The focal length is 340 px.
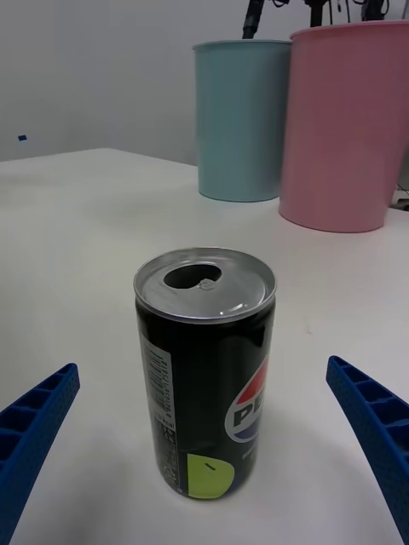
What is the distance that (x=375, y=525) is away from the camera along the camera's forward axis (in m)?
0.141

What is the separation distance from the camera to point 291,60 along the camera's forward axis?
40.0 centimetres

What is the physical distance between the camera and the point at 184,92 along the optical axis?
1.809 metres

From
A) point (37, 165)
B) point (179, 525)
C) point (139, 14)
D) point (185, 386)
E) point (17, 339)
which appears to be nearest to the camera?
point (185, 386)

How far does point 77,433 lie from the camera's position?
18.1 cm

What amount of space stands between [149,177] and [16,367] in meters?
0.547

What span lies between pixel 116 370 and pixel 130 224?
0.278 m

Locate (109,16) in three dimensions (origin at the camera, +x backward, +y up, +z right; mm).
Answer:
(-1411, 1106, -391)

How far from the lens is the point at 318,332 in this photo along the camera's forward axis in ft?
0.841

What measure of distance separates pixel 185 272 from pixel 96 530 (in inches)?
4.61

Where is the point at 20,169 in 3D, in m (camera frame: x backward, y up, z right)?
(-0.783, 0.251, -0.426)

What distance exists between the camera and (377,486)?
15.5 cm

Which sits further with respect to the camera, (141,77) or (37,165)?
(141,77)

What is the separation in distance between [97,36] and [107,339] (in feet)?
5.288

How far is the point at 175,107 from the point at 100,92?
0.453 m

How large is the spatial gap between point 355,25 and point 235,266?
339 millimetres

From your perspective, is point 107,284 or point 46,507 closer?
point 46,507

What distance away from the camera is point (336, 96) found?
361 mm

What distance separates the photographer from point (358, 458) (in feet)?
0.548

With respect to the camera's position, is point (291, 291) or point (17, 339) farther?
point (291, 291)

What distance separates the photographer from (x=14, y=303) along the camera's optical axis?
295 mm

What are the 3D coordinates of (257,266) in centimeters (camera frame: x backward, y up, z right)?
(-13.1, 0.4, 2.2)

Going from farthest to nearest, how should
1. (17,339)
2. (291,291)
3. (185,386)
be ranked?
(291,291)
(17,339)
(185,386)
